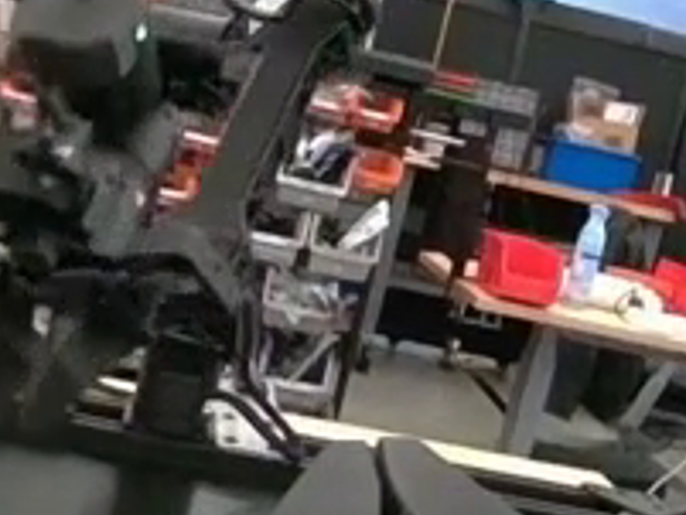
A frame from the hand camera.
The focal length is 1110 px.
What's the as-the-crow-flies distance from the surface at 107,489 to the surface at 575,479, in feet? Answer in JSON.
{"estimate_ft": 1.2}
What's the as-the-crow-flies distance from the surface at 383,182 to the surface at 520,291, in feet? Answer in JSON.
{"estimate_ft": 1.2}
What's the as-the-crow-flies distance from the surface at 366,155 to the surface at 288,301, in feet? Answer in JSON.
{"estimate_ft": 1.1}
